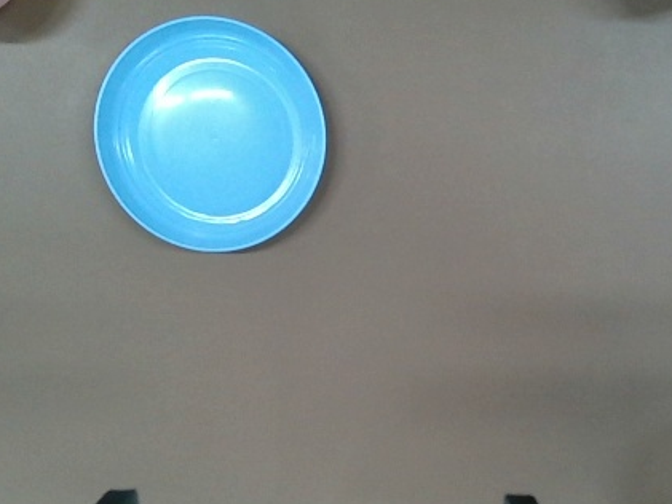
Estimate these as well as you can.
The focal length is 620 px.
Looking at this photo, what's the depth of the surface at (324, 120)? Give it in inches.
22.0in.
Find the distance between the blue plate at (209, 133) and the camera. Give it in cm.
56.0cm.
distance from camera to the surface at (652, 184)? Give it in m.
0.561m.
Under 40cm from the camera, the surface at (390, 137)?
No.
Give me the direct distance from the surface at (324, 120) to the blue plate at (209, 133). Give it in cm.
10.2cm.
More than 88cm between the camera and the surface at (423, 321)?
No.
